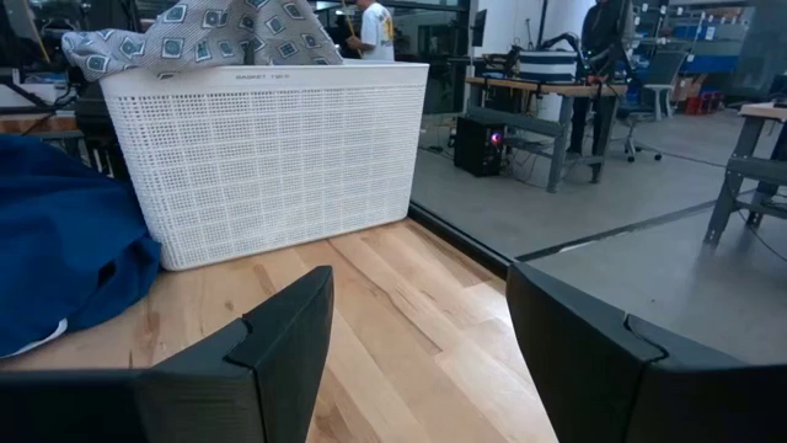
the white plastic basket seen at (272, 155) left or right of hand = left
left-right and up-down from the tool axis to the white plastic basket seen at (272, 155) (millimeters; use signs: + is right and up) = (-145, -32)
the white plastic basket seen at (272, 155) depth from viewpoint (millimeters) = 447
